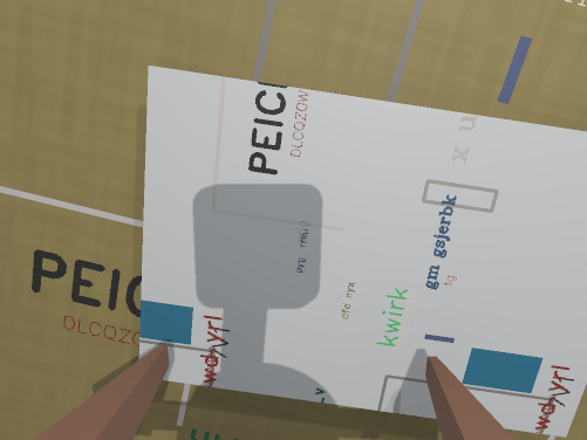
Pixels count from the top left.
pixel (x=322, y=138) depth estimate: 0.146 m.
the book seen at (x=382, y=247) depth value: 0.156 m.
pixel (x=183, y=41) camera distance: 0.150 m.
